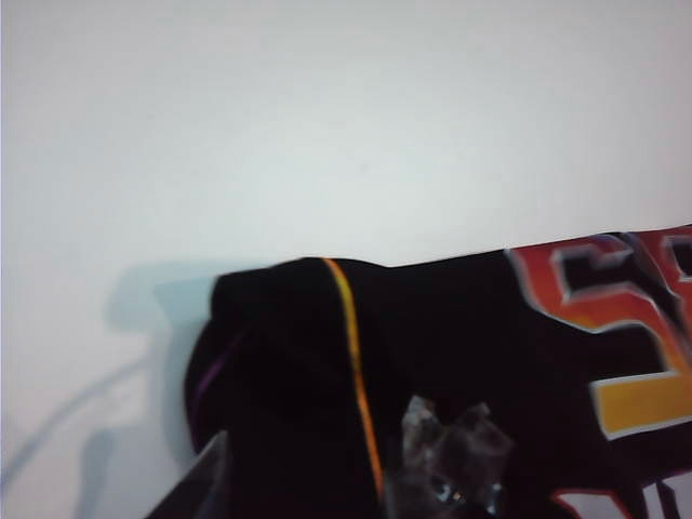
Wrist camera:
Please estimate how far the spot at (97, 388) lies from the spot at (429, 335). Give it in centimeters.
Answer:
12.2 cm.
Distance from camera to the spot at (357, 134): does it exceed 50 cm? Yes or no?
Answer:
No.
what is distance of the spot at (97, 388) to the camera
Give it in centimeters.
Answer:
17.4 cm.
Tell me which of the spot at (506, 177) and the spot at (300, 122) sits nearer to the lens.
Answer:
The spot at (300, 122).
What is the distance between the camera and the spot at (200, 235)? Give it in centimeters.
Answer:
20.4 cm.
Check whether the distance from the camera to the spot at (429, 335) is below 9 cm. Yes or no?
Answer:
No.
